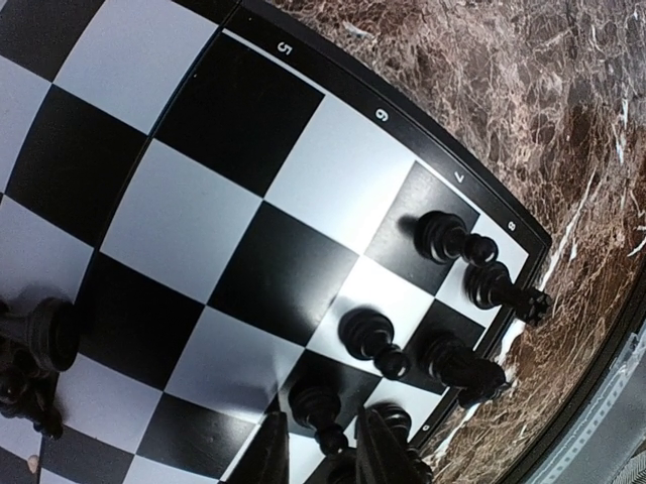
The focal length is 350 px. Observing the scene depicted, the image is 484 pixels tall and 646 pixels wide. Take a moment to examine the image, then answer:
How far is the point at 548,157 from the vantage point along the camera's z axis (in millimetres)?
131

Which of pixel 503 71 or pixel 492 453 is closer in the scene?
pixel 503 71

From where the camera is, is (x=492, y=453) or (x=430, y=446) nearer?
(x=430, y=446)

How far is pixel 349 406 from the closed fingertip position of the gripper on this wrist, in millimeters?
18

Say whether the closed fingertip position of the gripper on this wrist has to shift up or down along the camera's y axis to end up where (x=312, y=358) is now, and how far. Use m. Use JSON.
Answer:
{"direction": "up", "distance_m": 0.020}

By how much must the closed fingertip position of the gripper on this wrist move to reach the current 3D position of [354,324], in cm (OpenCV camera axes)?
(0.9, -3.1, 0.5)

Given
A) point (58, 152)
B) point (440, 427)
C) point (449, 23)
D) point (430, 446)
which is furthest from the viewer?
point (430, 446)

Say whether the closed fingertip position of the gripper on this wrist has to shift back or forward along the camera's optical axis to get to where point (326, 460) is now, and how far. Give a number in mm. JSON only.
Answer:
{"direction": "forward", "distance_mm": 19}

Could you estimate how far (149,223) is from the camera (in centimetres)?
7.9

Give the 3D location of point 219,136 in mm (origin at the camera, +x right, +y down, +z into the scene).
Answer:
(-23, -26, 79)

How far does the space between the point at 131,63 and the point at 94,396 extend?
94 millimetres

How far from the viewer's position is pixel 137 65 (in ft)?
0.23

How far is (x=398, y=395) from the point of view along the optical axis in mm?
113

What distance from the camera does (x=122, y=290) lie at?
0.264ft

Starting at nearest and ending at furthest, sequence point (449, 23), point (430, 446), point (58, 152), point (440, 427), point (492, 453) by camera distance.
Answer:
point (58, 152) → point (449, 23) → point (440, 427) → point (430, 446) → point (492, 453)

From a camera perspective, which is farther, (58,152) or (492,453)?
(492,453)

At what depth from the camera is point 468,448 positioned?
0.533ft

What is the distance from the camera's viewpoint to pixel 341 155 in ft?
0.29

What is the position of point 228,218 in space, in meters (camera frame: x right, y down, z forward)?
(-0.021, -0.006, 0.084)

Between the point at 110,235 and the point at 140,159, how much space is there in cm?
2.0

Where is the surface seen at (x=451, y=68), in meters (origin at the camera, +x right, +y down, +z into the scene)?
(0.050, -0.064, 0.109)

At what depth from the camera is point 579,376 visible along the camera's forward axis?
0.611 ft

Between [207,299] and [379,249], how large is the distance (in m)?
0.05

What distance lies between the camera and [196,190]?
8.1cm

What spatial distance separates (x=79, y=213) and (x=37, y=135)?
0.078 feet

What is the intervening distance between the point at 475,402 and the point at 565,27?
0.18 metres

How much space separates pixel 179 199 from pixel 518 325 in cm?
15.8
